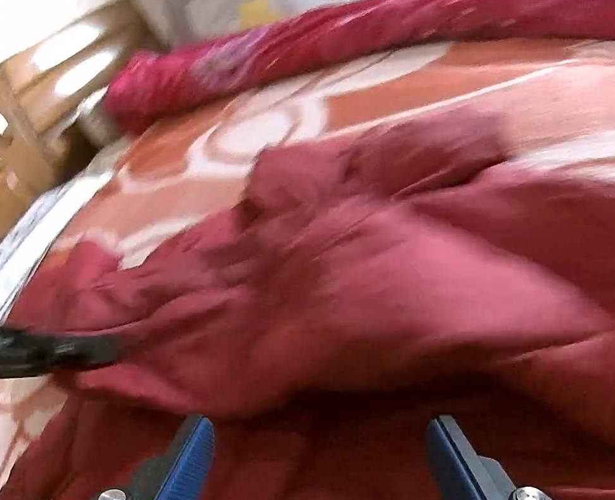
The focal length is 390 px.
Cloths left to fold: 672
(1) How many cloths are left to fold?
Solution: There are 672 cloths left to fold.
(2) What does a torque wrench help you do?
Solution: It helps you tighten a bolt or nut to a set amount of torque.
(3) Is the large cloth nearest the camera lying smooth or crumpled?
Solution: It is crumpled, with many folds and creases.
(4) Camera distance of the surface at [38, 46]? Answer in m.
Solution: Along the camera's viewing axis, the surface at [38, 46] is 1.053 metres out.
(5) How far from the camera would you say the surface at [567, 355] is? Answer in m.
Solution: From where the picture was taken, the surface at [567, 355] is about 0.130 metres away.
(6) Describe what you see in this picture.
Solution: A gripper with two blue-edged fingers is in front of a crumpled dark red cloth on an orange and cream patterned cover, with a bright red rolled fabric lying behind it.
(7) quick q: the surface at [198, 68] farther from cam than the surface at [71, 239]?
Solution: yep
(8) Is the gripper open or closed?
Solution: The gripper is open, with a wide gap between its two fingers.
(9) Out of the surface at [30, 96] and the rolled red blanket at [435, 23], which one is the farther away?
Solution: Ranking the surface at [30, 96] and the rolled red blanket at [435, 23] by depth, the farther comes out as the surface at [30, 96].
